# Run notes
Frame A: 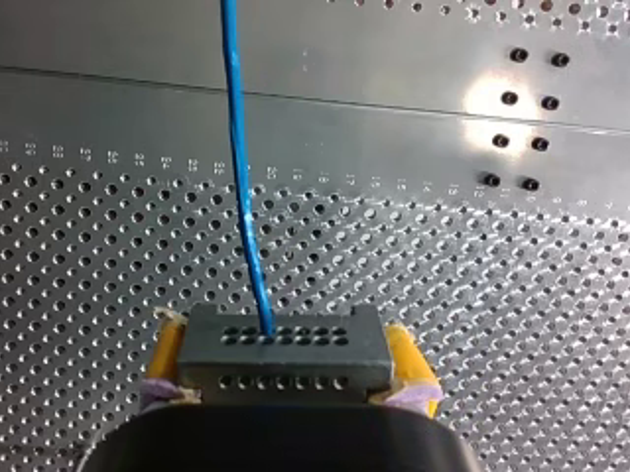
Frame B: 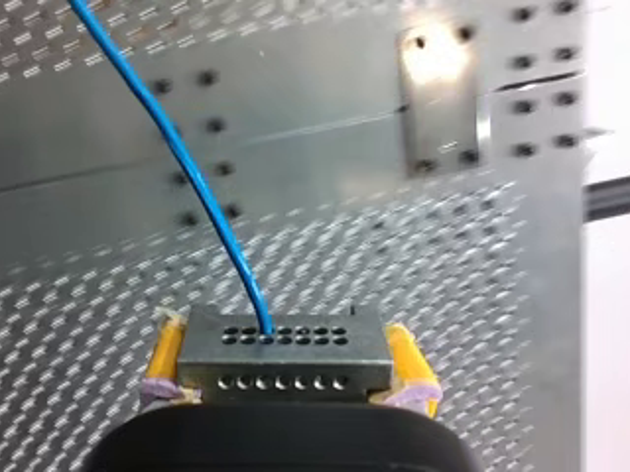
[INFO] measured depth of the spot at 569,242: 46.0 centimetres.
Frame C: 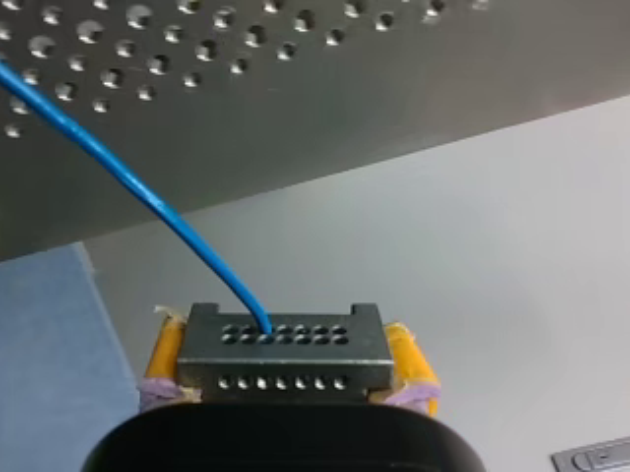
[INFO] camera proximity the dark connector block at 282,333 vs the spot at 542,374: The dark connector block at 282,333.
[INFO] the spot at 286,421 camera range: 9.3 centimetres.
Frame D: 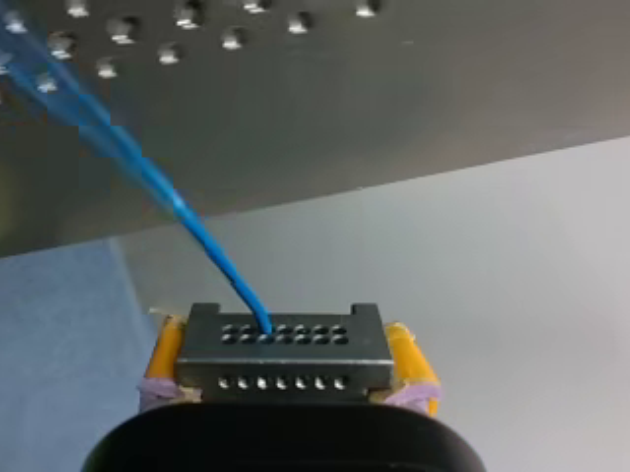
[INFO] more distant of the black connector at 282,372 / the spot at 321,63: The spot at 321,63.
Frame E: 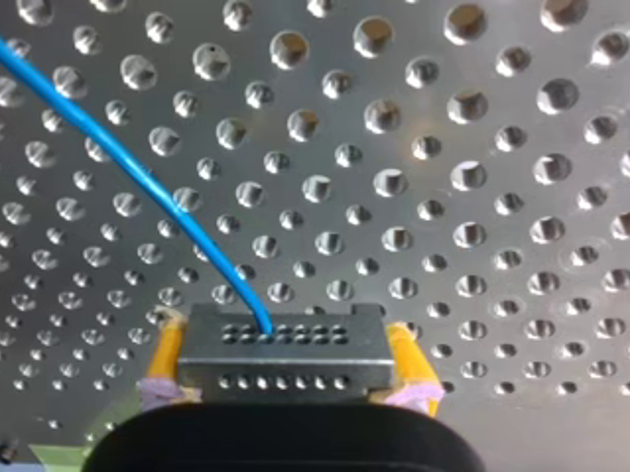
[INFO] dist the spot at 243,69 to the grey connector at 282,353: 7.1 centimetres.
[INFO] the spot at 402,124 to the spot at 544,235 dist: 5.4 centimetres.
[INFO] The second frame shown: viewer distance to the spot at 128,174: 39.9 centimetres.
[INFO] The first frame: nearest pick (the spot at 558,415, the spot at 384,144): The spot at 384,144.
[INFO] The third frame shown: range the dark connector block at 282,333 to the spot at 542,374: 60.2 centimetres.
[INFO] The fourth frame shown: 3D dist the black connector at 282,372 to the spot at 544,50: 13.2 centimetres.
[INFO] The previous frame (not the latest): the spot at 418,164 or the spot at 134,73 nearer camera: The spot at 134,73.
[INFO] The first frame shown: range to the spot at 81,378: 48.7 centimetres.
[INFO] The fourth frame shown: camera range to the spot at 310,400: 12.6 centimetres.
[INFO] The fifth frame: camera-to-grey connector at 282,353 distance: 12.1 centimetres.
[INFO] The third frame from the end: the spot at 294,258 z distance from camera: 63.5 centimetres.
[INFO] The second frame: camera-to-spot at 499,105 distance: 42.2 centimetres.
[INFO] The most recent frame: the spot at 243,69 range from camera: 14.7 centimetres.
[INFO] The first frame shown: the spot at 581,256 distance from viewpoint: 48.4 centimetres.
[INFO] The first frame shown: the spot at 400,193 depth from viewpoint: 46.0 centimetres.
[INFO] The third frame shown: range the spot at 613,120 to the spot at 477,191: 14.1 centimetres.
